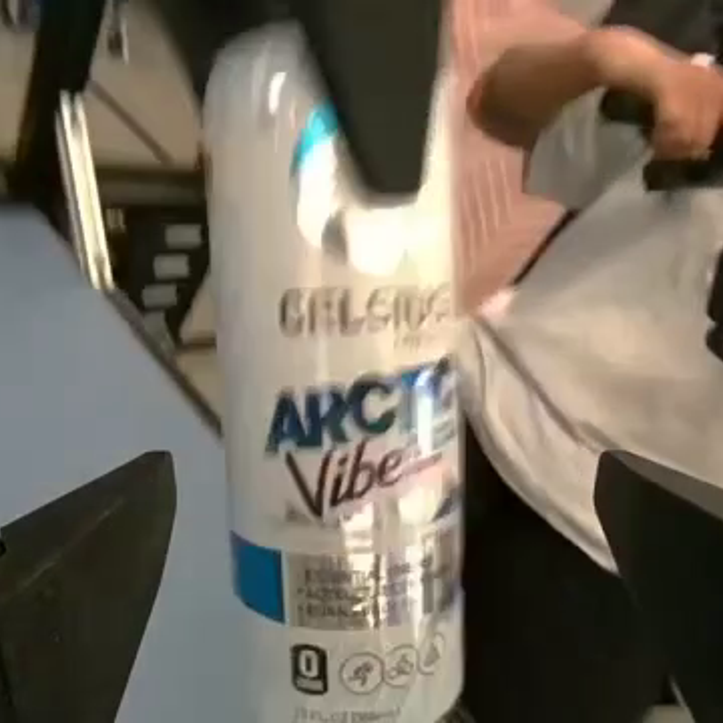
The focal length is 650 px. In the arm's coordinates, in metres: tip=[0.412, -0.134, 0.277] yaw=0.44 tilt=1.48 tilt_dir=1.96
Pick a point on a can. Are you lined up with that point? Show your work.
Can: at (352, 420)
Going straight down, the gripper lands at: (387, 481)
Gap right in the picture ≈ -0.010 m
Gap up in the picture ≈ 0.002 m
Picture right, in the arm's axes = (cos(yaw), sin(yaw)) = (cos(0.44), sin(0.44)) = (0.905, 0.426)
Picture up, in the arm's axes = (-sin(yaw), cos(yaw)) = (-0.426, 0.905)
Move = gap right × picture right + gap up × picture up = -0.010 × (0.905, 0.426) + 0.002 × (-0.426, 0.905) = (-0.010, -0.002) m
Goal = tip + move = (0.412, -0.134) + (-0.010, -0.002) = (0.402, -0.136) m
Distance to move = √((-0.010)² + (-0.002)²) = 0.010 m
Lined up (within 0.02 m)? 0.010 < 0.02, so yes
